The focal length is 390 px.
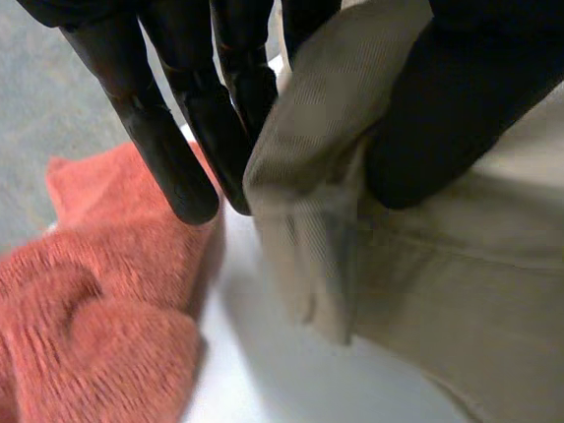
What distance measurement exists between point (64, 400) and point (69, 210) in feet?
1.00

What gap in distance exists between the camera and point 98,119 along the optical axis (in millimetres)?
568

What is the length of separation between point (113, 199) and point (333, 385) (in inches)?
6.42

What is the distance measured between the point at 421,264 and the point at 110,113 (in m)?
0.56

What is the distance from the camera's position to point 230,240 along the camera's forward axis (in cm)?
20.6

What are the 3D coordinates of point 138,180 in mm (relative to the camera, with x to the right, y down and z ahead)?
(-81, -17, 220)

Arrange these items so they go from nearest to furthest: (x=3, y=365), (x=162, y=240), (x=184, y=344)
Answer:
(x=3, y=365) → (x=184, y=344) → (x=162, y=240)

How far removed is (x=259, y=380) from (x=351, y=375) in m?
0.03

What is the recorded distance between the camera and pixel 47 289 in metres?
0.13

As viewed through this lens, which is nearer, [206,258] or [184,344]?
[184,344]

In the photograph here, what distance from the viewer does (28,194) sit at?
1.866 feet

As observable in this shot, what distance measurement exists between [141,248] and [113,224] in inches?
0.73

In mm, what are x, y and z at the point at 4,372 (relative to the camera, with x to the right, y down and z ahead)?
(-82, 48, 115)

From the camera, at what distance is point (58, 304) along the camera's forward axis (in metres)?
0.13

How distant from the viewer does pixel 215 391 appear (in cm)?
13.1

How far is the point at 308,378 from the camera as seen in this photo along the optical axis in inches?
4.56

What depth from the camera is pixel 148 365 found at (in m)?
0.13

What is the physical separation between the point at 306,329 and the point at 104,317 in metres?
0.07

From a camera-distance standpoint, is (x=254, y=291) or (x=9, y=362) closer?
(x=9, y=362)

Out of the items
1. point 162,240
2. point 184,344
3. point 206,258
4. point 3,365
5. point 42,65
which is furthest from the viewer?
point 42,65

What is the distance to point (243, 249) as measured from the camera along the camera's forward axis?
0.19 metres

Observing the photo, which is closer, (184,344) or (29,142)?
(184,344)

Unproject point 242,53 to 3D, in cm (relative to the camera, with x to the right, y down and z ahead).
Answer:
(-1.4, -5.5, 13.6)
